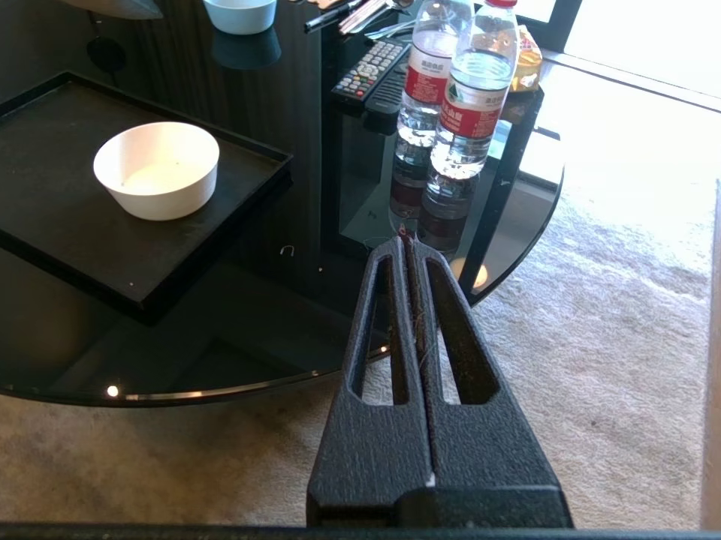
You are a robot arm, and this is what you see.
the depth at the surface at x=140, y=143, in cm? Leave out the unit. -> 52.3
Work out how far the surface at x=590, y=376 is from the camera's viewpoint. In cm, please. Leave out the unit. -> 91.6
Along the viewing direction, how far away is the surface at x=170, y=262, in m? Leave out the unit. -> 0.462
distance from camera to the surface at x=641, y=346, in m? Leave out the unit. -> 0.968
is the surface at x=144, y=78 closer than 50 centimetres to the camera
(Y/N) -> N
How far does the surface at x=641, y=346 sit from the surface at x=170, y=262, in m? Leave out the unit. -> 0.920
